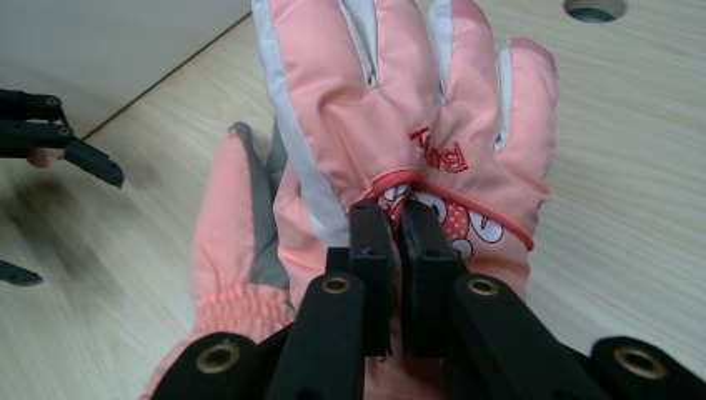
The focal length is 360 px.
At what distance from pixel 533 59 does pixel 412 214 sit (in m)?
0.08

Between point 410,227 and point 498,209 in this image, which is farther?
point 498,209

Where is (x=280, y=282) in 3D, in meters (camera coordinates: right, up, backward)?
(-0.040, -0.046, -0.200)

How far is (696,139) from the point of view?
235mm

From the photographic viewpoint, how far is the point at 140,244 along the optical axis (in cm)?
26.7

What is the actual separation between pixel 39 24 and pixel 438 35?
32.1 cm

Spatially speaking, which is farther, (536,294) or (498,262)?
(536,294)

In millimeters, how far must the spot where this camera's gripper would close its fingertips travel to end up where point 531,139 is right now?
57

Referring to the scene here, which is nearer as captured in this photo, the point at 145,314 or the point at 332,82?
the point at 332,82

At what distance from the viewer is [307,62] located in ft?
0.33

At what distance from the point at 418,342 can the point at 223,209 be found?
165 millimetres

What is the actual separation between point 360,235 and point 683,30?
0.35 meters

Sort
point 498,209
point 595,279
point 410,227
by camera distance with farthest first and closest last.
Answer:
1. point 595,279
2. point 498,209
3. point 410,227

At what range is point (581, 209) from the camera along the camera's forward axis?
0.23m

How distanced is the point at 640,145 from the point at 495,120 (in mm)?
189

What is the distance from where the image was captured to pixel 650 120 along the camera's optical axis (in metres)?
0.25

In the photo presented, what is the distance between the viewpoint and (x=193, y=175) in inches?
11.50

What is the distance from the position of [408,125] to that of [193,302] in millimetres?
200

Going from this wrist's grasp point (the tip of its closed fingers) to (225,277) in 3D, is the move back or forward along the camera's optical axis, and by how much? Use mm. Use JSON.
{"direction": "forward", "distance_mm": 88}

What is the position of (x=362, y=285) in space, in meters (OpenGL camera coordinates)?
(0.002, -0.016, -0.069)

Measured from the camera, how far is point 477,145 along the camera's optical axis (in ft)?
0.38

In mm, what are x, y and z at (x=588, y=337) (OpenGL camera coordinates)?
(124, -73, -189)

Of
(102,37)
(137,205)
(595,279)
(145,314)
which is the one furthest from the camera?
(102,37)

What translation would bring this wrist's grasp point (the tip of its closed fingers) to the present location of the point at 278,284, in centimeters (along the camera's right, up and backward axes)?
(-4.9, -4.0, -8.8)

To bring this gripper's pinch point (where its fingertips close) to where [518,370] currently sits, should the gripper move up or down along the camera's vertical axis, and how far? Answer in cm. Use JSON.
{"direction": "down", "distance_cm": 1.7}

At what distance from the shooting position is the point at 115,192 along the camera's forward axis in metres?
0.30

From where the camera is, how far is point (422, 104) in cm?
10.6
